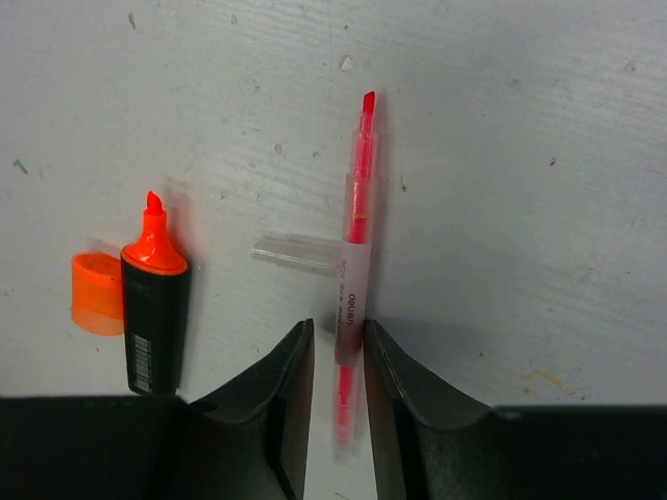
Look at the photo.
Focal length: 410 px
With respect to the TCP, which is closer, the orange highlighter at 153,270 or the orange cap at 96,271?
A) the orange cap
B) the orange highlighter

B

